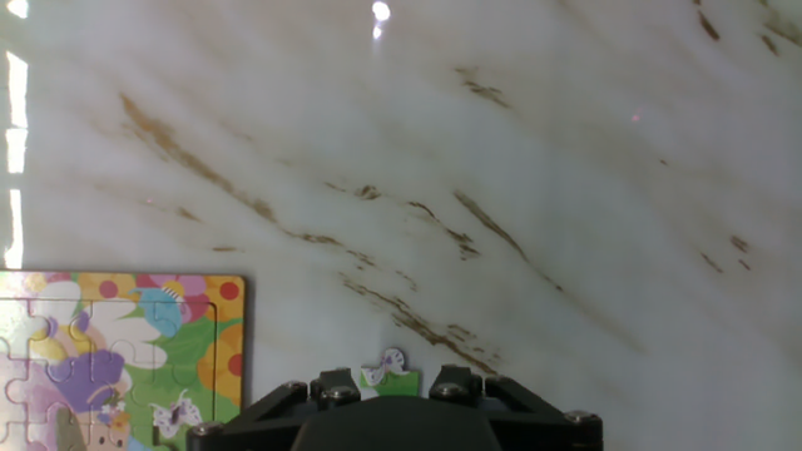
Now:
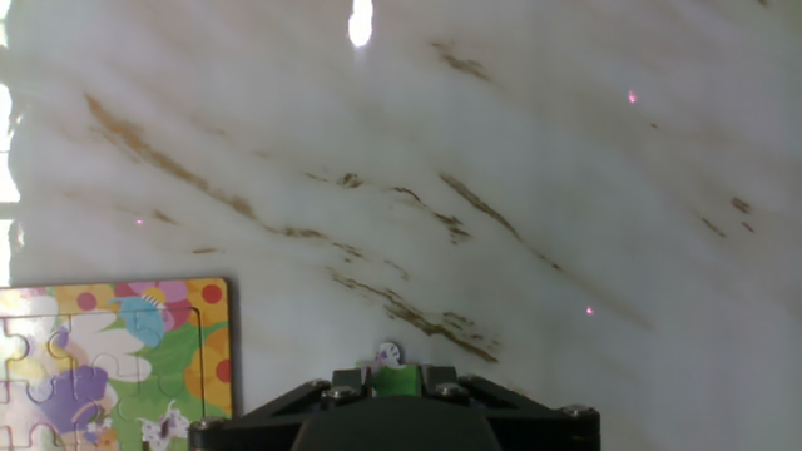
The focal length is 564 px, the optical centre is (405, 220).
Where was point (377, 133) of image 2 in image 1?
[398, 149]
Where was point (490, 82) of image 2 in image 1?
[509, 107]
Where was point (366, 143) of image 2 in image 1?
[386, 157]
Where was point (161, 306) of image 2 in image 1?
[179, 299]
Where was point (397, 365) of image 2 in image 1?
[401, 371]
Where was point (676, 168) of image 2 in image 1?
[679, 203]
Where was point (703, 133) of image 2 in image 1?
[708, 172]
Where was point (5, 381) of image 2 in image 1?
[26, 359]
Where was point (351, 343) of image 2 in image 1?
[358, 347]
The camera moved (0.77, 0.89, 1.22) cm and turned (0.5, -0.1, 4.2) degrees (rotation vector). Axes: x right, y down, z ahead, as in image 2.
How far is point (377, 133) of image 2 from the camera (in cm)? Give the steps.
Match in image 1: (398, 149)
Lens distortion: small
Without the rotation = (398, 149) rotated by (-0.5, 0.1, -4.2) degrees = (394, 155)
Shift in y = 155 - 133 = 22 px
Pixels from centre = 155 - 220 = -65 px
Depth = (focal length * move down - pixels from centre * move ahead) / shift = (564 * 0.89 - (-65) * 1.22) / 22 = (501.96 - (-79.3)) / 22 = 581.26 / 22 = 26.4 cm
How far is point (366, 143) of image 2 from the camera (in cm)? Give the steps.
Match in image 1: (386, 157)
Lens distortion: small
Without the rotation = (386, 157) rotated by (-0.5, 0.1, -4.2) degrees = (383, 164)
Shift in y = 164 - 143 = 21 px
Pixels from centre = 164 - 220 = -56 px
Depth = (focal length * move down - pixels from centre * move ahead) / shift = (564 * 0.89 - (-56) * 1.22) / 21 = (501.96 - (-68.32)) / 21 = 570.28 / 21 = 27.2 cm
